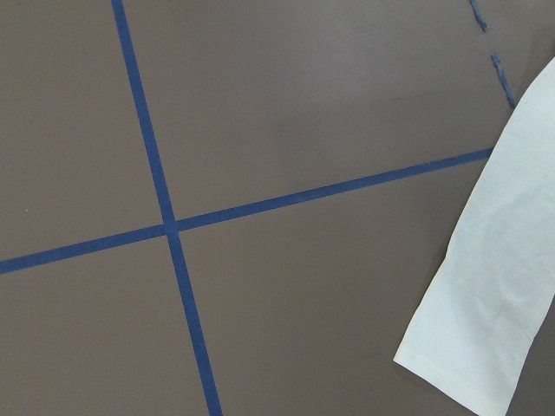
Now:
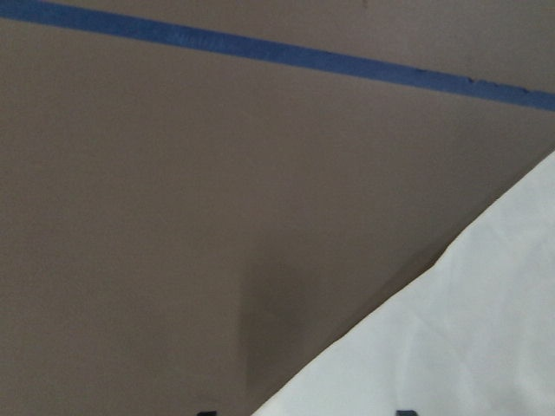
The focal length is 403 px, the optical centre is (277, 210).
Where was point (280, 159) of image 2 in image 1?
[360, 235]
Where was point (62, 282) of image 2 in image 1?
[295, 325]
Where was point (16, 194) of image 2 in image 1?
[262, 294]
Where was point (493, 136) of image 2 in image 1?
[447, 185]
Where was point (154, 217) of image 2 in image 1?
[320, 281]
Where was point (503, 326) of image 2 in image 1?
[487, 273]
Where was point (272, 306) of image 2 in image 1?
[383, 302]
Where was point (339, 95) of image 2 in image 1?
[373, 195]
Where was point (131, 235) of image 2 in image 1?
[314, 293]
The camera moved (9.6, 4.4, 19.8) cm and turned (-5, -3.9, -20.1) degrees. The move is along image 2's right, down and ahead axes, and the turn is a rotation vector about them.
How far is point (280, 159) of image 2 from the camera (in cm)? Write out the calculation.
Same point in image 1: (360, 235)
Lens distortion: small
Without the rotation = (360, 235) rotated by (5, 3.9, 20.1) degrees = (380, 233)
Parallax in x = 380 - 280 = 100 px
Pixels from centre = 380 - 277 = 103 px
Depth = (focal length × move right - pixels from centre × move ahead) / parallax = (403 × 9.6 - 103 × 19.8) / 100 = (3868.8 - 2039.4) / 100 = 1829.4 / 100 = 18.3 cm
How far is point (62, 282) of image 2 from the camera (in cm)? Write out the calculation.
Same point in image 1: (295, 325)
Lens distortion: small
Without the rotation = (295, 325) rotated by (5, 3.9, 20.1) degrees = (287, 293)
Parallax in x = 287 - 62 = 225 px
Pixels from centre = 287 - 277 = 10 px
Depth = (focal length × move right - pixels from centre × move ahead) / parallax = (403 × 9.6 - 10 × 19.8) / 225 = (3868.8 - 198) / 225 = 3670.8 / 225 = 16.3 cm
